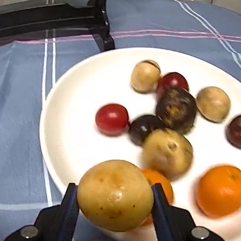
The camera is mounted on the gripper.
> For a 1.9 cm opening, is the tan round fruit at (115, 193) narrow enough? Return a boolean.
False
